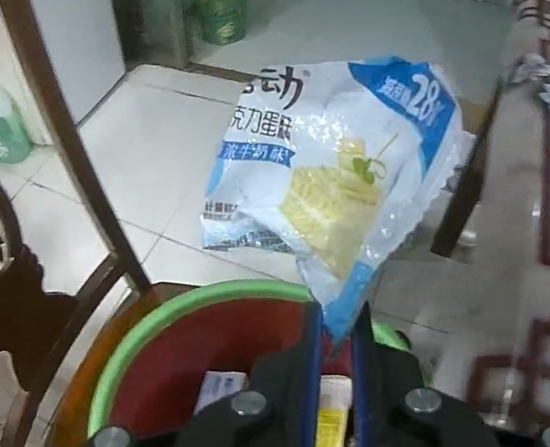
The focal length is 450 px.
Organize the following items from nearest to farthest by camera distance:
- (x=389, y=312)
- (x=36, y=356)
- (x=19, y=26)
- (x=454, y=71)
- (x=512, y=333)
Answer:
(x=512, y=333)
(x=19, y=26)
(x=36, y=356)
(x=389, y=312)
(x=454, y=71)

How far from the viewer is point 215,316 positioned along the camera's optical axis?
0.344 m

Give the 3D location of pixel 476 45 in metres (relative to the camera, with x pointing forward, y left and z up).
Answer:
(1.821, -0.932, 0.840)

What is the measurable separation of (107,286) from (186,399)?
0.249 m

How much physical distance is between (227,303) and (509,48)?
44.9 centimetres

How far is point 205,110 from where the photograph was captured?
153.4 centimetres

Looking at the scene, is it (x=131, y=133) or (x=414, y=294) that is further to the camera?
(x=131, y=133)

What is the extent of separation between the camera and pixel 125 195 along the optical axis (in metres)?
1.309

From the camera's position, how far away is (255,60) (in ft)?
5.671

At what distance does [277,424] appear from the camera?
0.078 meters

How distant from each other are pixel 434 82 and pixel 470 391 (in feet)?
0.606

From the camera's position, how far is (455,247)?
3.719 ft

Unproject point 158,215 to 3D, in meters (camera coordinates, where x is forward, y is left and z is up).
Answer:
(1.260, 0.338, 0.020)

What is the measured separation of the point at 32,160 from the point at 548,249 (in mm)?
1598

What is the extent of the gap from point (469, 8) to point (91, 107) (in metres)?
1.984

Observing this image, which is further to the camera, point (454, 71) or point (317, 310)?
point (454, 71)

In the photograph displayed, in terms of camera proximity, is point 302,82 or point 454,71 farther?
point 454,71

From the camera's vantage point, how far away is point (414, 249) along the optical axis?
3.769 feet

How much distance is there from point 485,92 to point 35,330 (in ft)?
5.620

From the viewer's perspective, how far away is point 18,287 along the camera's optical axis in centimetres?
42.9

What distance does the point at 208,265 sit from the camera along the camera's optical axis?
1.150 metres

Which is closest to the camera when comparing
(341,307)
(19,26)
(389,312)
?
(341,307)

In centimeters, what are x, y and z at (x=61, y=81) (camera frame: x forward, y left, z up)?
(134.9, 74.6, 46.9)
